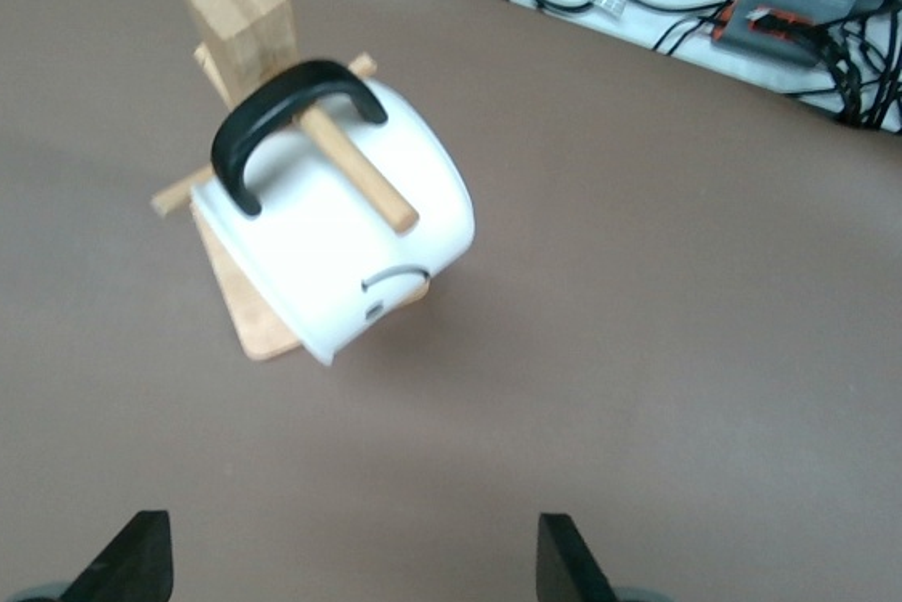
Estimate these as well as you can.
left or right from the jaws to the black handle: left
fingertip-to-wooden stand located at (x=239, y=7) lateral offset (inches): 1.4 to the left
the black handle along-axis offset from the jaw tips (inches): 1.9
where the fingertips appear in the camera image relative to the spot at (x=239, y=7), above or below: below
